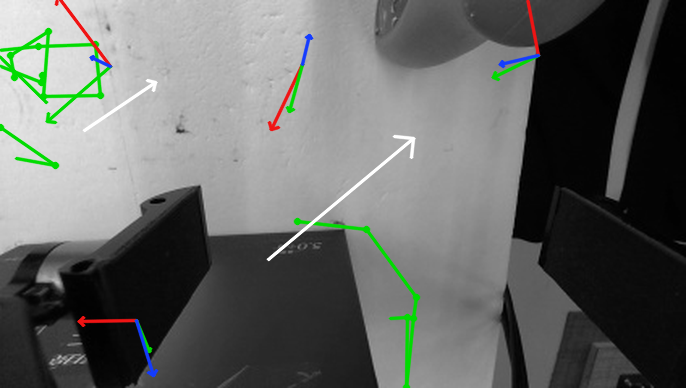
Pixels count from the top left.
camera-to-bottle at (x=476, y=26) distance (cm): 11.1
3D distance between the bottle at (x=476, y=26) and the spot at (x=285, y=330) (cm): 14.7
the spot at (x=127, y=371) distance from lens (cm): 6.4
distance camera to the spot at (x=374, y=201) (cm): 27.5
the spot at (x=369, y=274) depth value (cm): 29.3
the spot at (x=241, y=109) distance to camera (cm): 24.7
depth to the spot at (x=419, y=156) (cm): 26.8
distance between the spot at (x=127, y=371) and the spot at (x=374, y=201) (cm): 22.2
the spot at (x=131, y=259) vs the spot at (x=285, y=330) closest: spot at (x=131, y=259)
